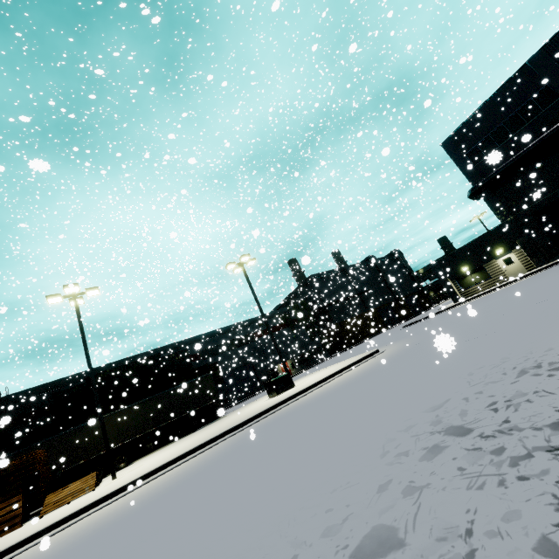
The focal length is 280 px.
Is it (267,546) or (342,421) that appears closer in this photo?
(267,546)

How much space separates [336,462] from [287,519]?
1.17m

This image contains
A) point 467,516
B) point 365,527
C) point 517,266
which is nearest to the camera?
point 467,516

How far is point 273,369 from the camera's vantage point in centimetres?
4391

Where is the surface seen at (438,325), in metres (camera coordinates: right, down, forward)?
(10.11, 2.91, 17.73)

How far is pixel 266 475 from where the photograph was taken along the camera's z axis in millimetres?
4910

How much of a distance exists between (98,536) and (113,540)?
116 cm

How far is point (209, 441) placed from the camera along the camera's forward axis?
37.4 feet

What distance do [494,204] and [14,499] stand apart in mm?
38300

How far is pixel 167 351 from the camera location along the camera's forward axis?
3862cm

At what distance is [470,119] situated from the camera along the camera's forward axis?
2653 cm

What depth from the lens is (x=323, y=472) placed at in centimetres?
392

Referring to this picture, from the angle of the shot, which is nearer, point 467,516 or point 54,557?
point 467,516

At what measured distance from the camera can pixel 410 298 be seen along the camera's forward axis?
223ft

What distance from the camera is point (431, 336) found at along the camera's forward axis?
13.8 meters

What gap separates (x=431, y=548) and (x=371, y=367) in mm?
11468

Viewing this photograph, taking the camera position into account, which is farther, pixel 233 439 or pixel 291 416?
pixel 233 439

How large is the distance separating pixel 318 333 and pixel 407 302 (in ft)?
94.3

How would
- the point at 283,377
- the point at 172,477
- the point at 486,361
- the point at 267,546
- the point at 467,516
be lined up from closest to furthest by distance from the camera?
the point at 467,516, the point at 267,546, the point at 486,361, the point at 172,477, the point at 283,377

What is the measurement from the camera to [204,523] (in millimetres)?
4066

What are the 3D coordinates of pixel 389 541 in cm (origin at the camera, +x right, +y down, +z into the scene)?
(85, 201, 214)

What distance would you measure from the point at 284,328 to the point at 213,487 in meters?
43.0

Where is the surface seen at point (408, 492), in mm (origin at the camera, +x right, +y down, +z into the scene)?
(1219, 2012, 2645)
